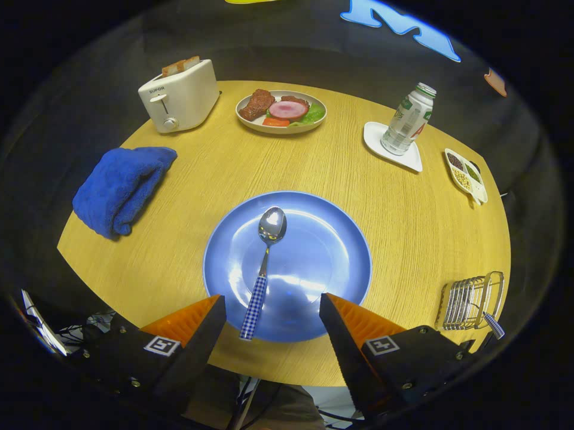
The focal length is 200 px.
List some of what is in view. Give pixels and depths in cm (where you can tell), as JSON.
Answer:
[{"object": "spoon", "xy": [264, 263], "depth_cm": 23.2}, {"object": "table", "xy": [403, 239], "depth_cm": 26.7}, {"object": "plate", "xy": [331, 239], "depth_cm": 25.5}, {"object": "checked handle", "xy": [493, 326]}, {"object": "holder", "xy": [470, 301]}, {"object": "towel", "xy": [119, 188], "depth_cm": 21.7}]

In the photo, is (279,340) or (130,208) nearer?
(279,340)

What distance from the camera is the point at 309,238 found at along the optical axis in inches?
10.09

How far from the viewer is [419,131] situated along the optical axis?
28.1cm

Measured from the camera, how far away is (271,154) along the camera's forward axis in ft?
1.12

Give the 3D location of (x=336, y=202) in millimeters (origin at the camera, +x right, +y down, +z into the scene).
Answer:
(77, -23, 298)

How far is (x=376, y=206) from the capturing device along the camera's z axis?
0.30 m

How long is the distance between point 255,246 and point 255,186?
0.11 meters

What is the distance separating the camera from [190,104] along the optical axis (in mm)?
307

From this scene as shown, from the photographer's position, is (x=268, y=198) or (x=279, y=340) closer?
(x=279, y=340)

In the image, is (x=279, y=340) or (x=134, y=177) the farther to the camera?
(x=134, y=177)

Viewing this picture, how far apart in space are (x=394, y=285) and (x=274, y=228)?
19.4 centimetres

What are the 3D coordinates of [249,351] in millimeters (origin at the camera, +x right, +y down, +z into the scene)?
(-44, 194, 183)

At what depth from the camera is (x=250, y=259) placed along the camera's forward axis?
238mm

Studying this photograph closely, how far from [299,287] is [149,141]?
49.2cm

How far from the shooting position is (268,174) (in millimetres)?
317

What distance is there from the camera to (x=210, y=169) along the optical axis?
1.045 ft

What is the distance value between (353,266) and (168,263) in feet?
0.83
